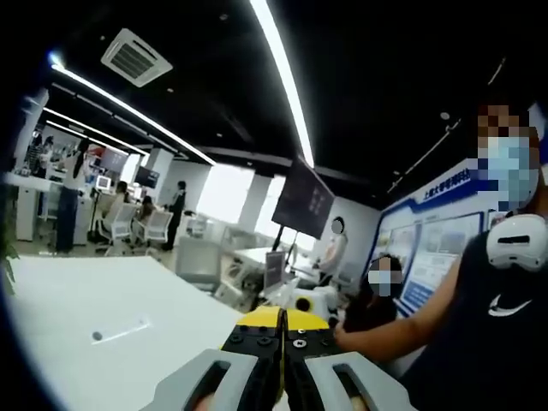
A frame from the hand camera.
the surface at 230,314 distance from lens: 0.79 m
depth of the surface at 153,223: 2.26 m
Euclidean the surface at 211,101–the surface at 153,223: 2.14 m
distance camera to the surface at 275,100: 2.12 m
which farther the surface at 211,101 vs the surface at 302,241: the surface at 302,241
